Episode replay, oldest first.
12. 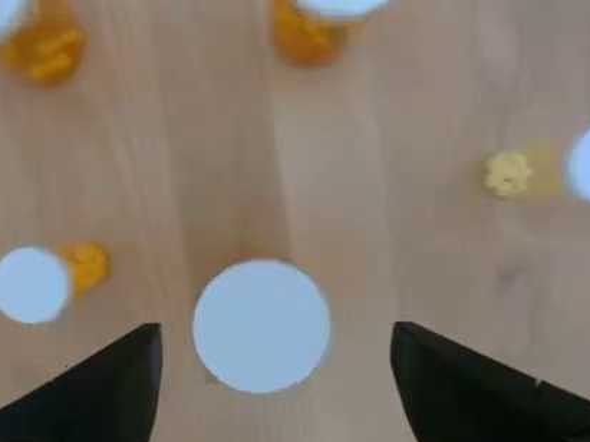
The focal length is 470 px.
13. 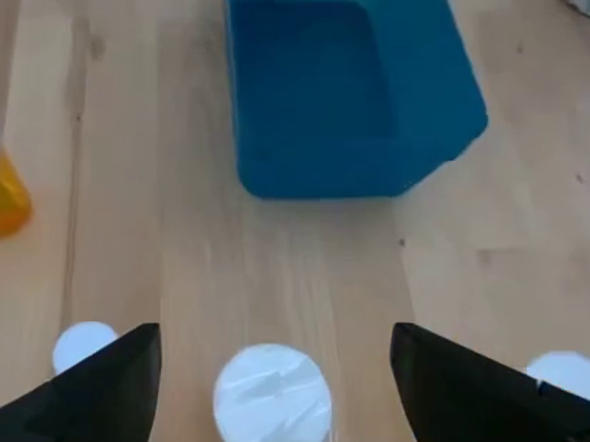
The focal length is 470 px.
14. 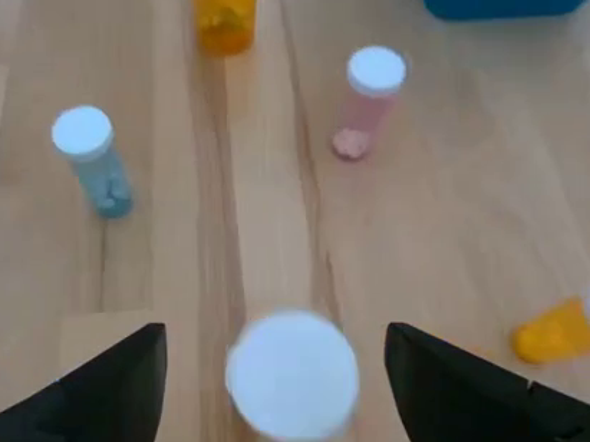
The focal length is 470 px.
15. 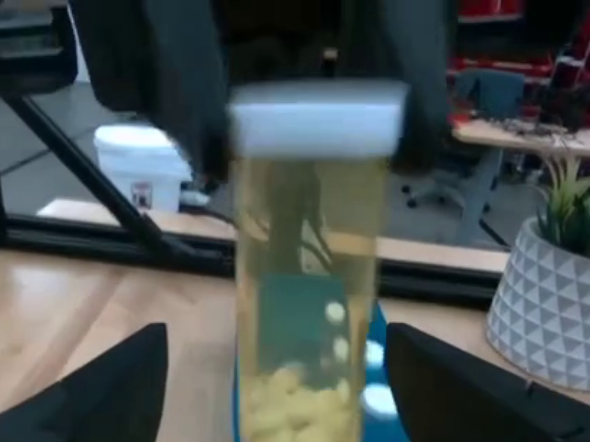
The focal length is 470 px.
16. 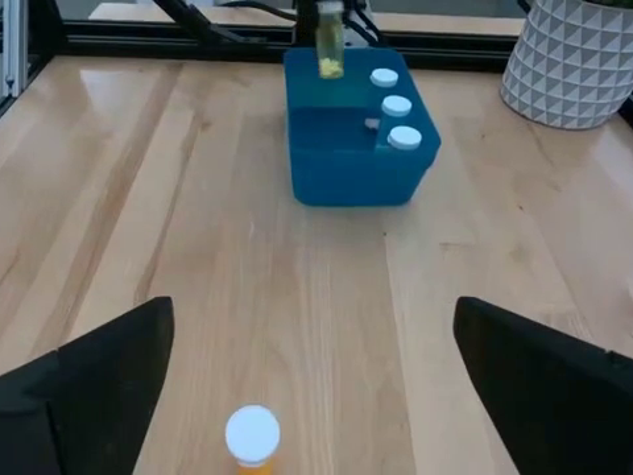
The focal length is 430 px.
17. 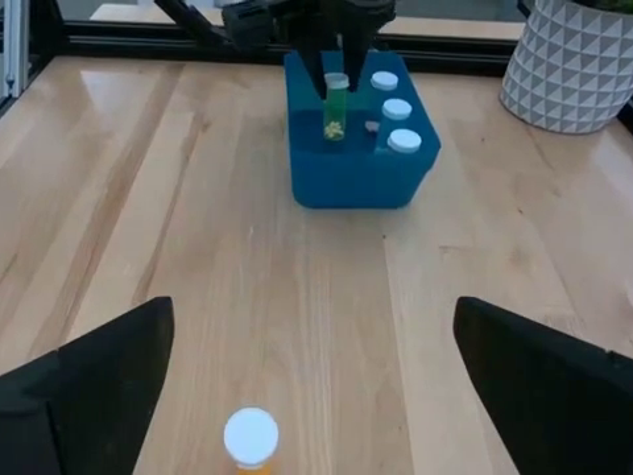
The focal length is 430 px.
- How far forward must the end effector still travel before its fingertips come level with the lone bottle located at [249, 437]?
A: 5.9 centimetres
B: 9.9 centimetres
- A
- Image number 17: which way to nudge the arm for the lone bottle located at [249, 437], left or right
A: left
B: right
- A
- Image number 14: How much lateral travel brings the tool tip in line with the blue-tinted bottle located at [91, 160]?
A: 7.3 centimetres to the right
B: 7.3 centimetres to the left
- B
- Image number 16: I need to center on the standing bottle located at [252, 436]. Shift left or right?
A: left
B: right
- A
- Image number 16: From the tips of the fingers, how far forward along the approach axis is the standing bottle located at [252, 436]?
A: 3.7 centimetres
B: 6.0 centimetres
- B
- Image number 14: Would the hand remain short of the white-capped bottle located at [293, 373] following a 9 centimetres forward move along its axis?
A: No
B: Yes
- A
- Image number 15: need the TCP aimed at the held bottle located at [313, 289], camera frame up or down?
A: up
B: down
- A
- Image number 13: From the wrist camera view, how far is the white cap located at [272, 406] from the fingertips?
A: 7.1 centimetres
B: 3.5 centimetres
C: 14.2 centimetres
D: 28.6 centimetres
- A
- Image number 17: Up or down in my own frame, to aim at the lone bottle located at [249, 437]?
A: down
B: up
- A
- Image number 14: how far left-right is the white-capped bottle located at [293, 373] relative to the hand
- 1.1 centimetres to the right
